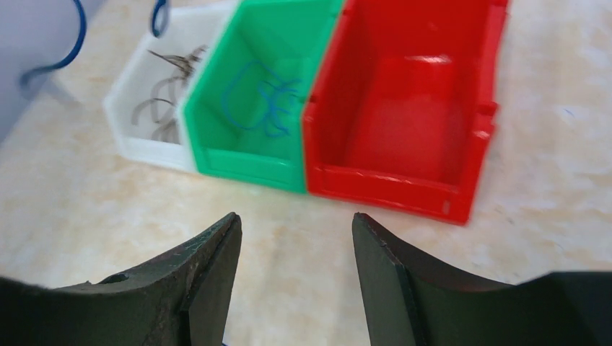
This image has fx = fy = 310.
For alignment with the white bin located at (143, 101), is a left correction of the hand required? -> yes
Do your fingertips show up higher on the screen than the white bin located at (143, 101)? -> no
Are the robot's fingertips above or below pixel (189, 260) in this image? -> above
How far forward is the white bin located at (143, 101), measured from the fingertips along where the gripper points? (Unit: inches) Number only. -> 8.6
